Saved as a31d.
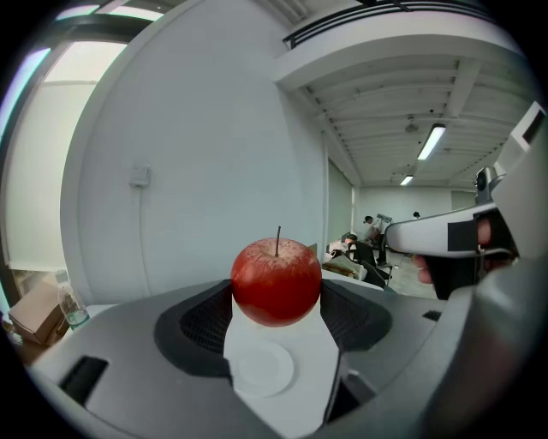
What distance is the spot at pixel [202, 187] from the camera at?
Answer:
58.0 cm.
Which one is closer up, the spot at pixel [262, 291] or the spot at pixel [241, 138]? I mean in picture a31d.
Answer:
The spot at pixel [262, 291].
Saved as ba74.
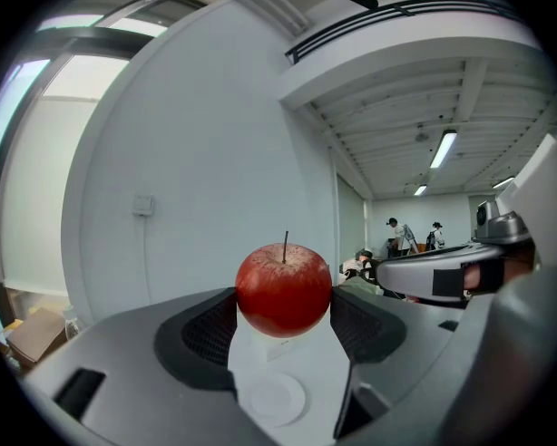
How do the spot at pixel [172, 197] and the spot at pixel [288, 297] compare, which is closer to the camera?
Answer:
The spot at pixel [288, 297].
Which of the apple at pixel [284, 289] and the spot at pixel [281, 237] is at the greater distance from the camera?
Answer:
The spot at pixel [281, 237].
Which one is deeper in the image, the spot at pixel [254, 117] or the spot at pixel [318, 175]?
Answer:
The spot at pixel [318, 175].
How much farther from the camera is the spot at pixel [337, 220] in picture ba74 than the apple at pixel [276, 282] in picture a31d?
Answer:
172.7 cm.
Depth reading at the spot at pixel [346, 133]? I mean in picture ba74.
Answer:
172.8 cm.
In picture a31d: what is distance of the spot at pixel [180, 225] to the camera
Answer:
51.2 cm.
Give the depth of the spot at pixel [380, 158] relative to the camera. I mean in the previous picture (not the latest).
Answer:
257.6 cm.
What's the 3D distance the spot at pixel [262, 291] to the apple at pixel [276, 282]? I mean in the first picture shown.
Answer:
1.0 cm.
